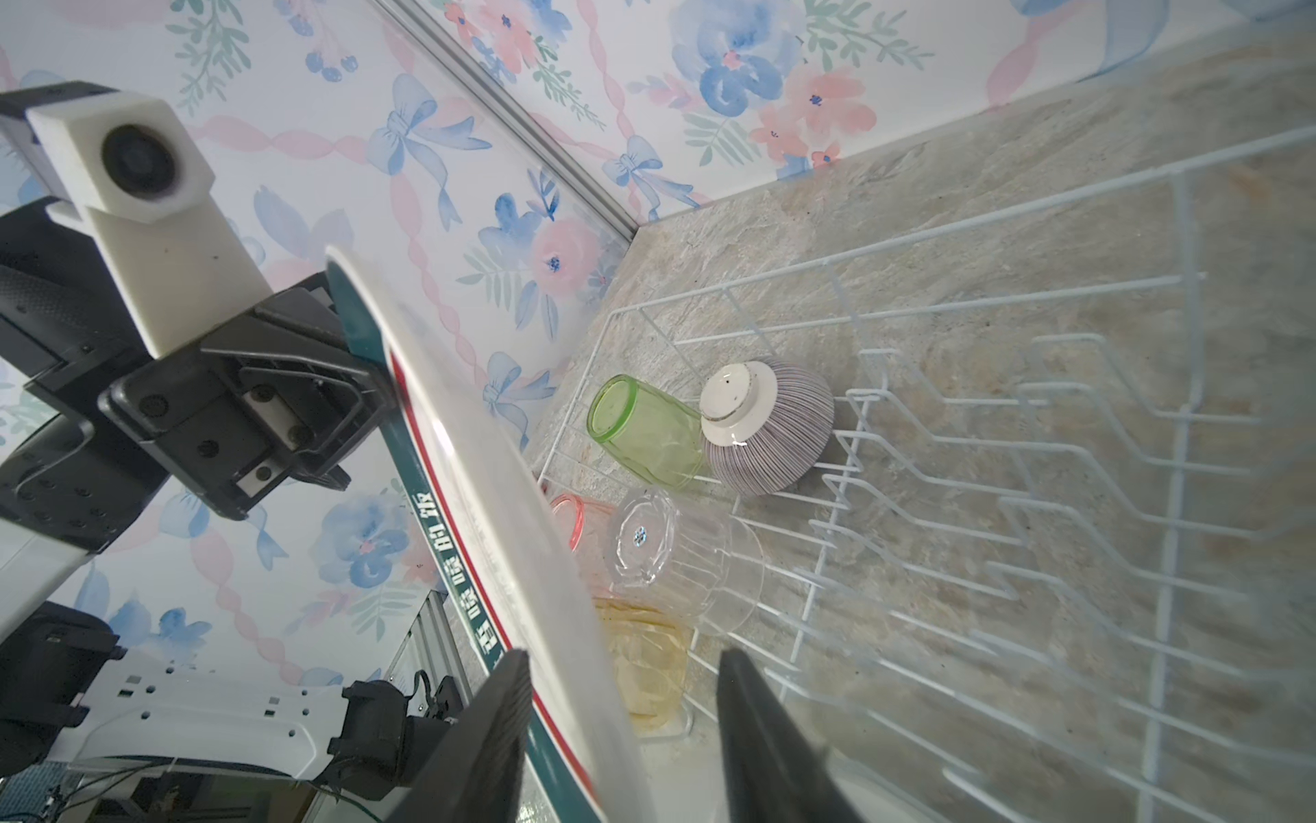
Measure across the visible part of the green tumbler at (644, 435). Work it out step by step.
Real span ≈ 7.0 cm
Opposite edges: (626, 467), (669, 396)
Span in the image = sqrt((669 - 626)^2 + (467 - 396)^2) = 83 px
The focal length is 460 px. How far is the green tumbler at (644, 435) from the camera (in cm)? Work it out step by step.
Depth = focal length * real span / span in the image = 460 * 7.0 / 83 = 38.8 cm
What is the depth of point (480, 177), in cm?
76.5
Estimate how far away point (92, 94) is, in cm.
15.1
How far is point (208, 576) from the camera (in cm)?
64.7
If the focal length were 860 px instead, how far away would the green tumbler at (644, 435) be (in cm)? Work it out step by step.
Depth = focal length * real span / span in the image = 860 * 7.0 / 83 = 72.5 cm
